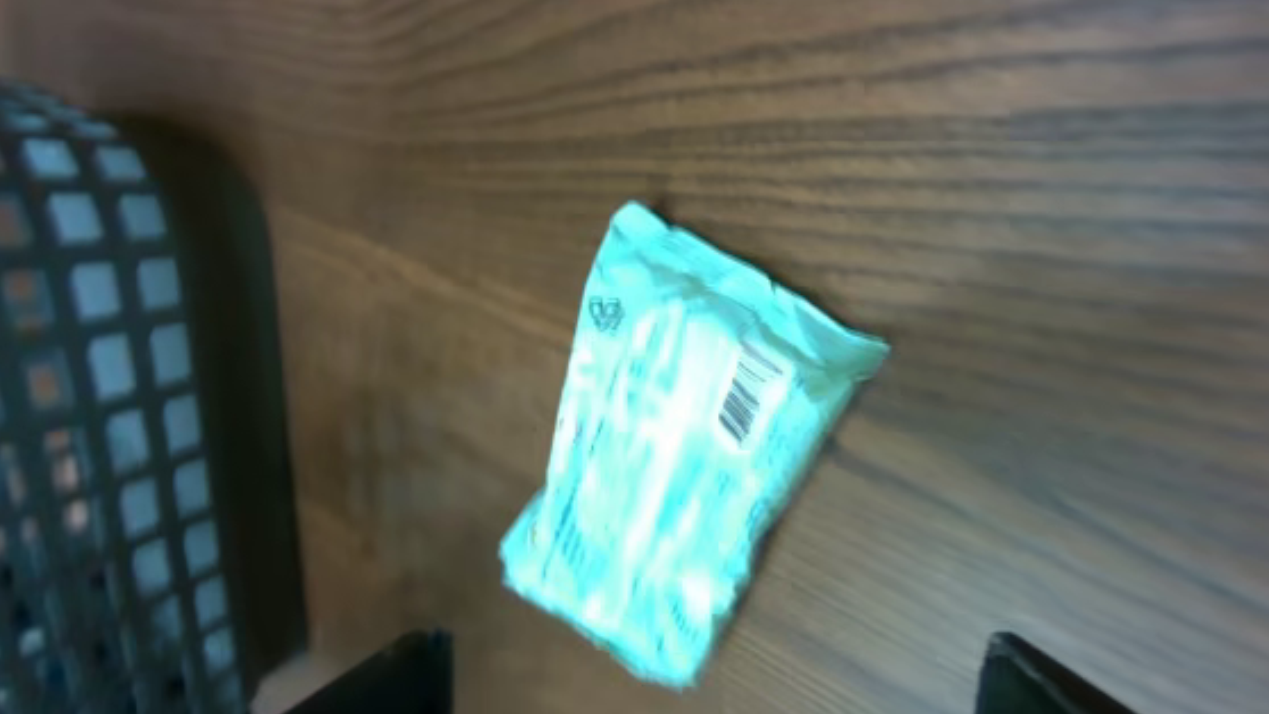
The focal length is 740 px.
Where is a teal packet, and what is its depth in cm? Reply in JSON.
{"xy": [715, 369], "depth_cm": 18.7}
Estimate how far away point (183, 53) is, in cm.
36.7
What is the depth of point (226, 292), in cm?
35.3
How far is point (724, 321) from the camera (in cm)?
18.5
